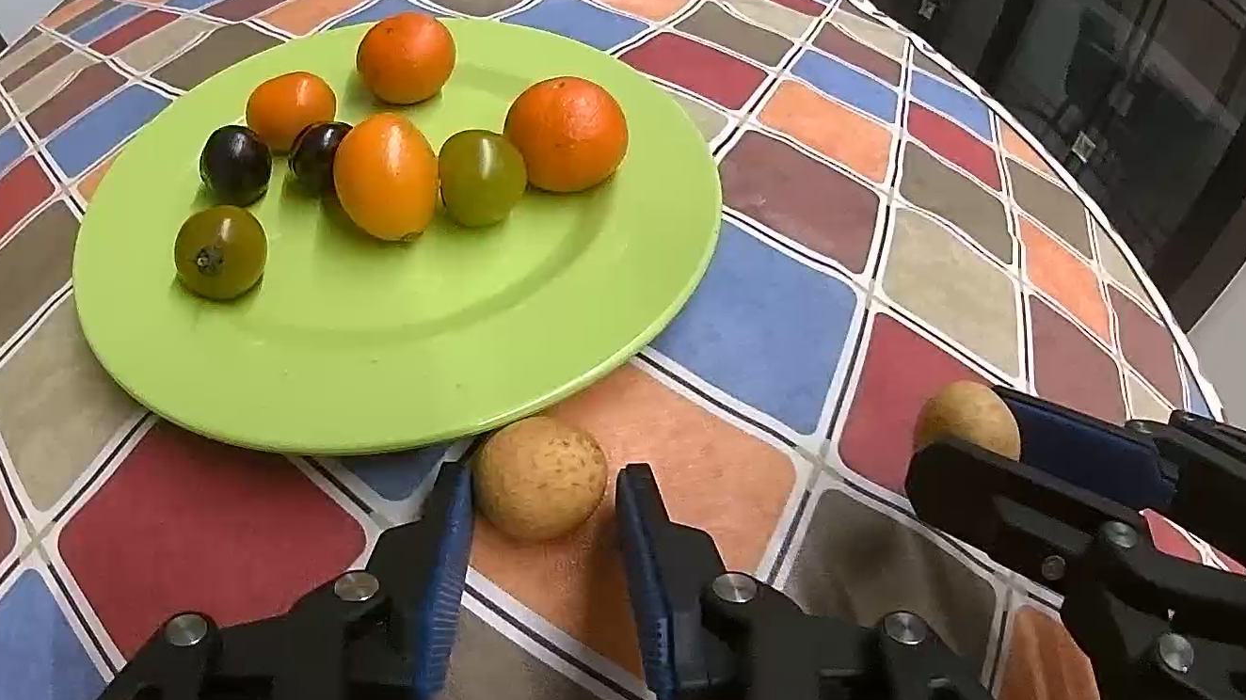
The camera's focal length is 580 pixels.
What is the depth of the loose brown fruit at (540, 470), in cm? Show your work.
Real size ≈ 2.6 cm
Edges: (533, 417), (550, 541)
Size in pixels = sqrt((550 - 533)^2 + (541 - 417)^2) = 125 px
Distance from the camera = focal length * real size / size in pixels = 580 * 2.6 / 125 = 12.1 cm
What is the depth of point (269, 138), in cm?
18.4
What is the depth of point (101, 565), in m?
0.10
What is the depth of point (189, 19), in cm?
31.4
